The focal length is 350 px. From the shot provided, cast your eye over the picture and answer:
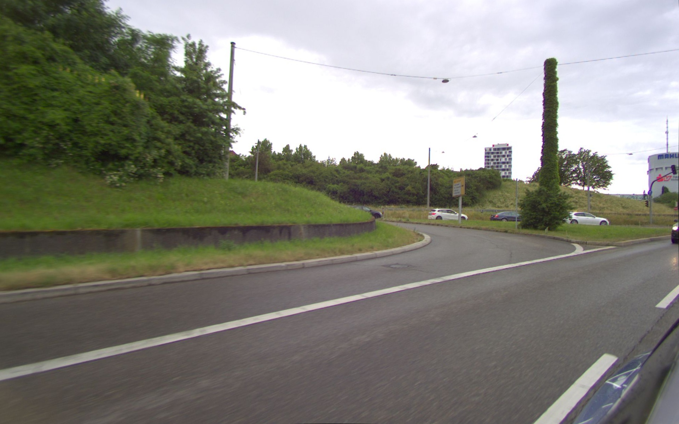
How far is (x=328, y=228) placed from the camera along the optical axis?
12.7 metres

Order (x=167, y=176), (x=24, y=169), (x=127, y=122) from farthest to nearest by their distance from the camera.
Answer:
(x=167, y=176)
(x=127, y=122)
(x=24, y=169)

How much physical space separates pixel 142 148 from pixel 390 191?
173 feet

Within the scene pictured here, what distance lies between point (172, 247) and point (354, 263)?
4.80 m

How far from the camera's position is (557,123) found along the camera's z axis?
24.5m

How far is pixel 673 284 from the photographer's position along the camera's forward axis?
23.5ft

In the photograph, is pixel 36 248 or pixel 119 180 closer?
pixel 36 248

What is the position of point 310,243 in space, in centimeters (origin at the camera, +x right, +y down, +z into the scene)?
(-73, 105, 1060)

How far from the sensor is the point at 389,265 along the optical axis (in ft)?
30.3

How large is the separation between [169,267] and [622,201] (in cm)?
8330

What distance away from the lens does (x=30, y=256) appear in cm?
719

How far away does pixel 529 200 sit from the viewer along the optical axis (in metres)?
24.8

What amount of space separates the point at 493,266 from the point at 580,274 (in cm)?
186

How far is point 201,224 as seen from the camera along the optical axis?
33.0 ft

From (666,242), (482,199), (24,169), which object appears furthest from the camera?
(482,199)

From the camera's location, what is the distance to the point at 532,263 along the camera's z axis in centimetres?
981

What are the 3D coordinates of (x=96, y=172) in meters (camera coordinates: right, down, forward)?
(-7.73, -1.10, 11.36)

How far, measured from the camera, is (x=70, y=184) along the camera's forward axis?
10188 millimetres

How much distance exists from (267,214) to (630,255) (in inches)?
490

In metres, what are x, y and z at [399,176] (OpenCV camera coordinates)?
(12.78, -6.16, 70.16)

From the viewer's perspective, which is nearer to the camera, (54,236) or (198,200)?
(54,236)

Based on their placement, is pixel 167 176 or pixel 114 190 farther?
pixel 167 176

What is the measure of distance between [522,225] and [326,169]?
45.5 m
